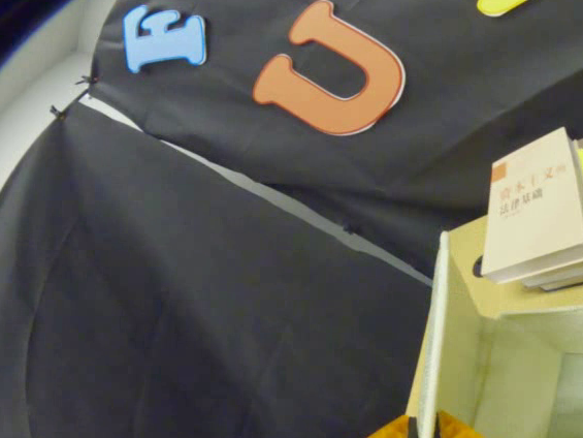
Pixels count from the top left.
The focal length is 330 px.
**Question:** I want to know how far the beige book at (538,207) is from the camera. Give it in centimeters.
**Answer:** around 36.1 cm

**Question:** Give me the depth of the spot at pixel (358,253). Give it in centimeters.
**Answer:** around 96.1 cm

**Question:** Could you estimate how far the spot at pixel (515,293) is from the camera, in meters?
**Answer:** around 0.439 m

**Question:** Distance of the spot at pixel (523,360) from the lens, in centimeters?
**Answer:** around 23.7 cm

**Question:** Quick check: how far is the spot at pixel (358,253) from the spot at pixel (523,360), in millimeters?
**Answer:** around 725 mm

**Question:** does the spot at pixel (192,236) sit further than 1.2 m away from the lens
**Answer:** no

